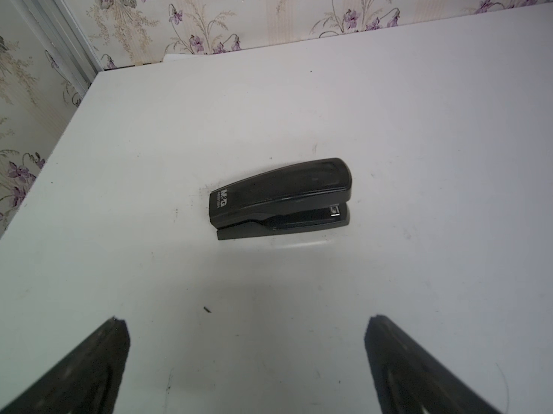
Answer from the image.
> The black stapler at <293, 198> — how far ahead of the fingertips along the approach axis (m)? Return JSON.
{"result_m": 0.085}
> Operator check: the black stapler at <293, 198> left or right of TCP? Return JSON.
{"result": "right"}
